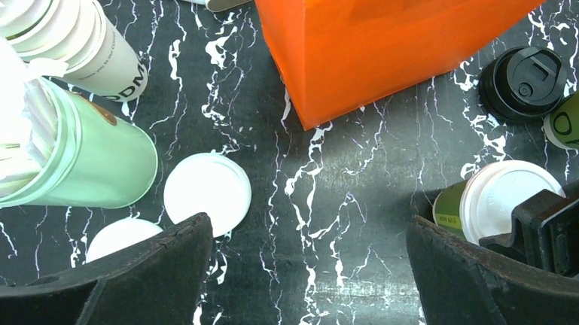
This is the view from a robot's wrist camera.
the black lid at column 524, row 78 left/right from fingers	9.6 inches to the right
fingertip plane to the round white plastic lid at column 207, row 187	5.7 inches
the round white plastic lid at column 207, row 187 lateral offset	4.5 inches to the left
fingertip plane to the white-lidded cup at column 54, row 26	6.6 inches
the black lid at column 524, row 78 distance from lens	14.5 inches
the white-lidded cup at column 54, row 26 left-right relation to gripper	left
